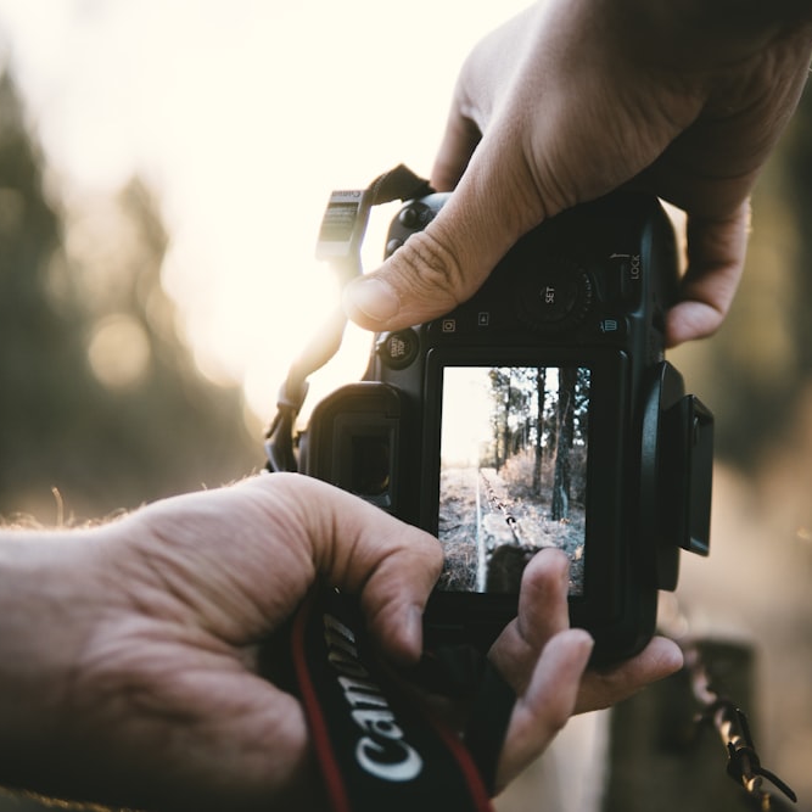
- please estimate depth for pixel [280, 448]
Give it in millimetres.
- The depth is 319 millimetres.
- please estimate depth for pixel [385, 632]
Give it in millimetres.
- The depth is 260 millimetres.
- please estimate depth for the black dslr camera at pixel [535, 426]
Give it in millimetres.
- The depth is 287 millimetres.
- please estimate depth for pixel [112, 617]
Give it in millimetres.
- The depth is 231 millimetres.
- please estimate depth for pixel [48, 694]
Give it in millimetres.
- The depth is 219 millimetres.
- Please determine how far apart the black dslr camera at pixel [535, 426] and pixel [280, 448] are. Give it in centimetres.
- About 8.8 centimetres apart.
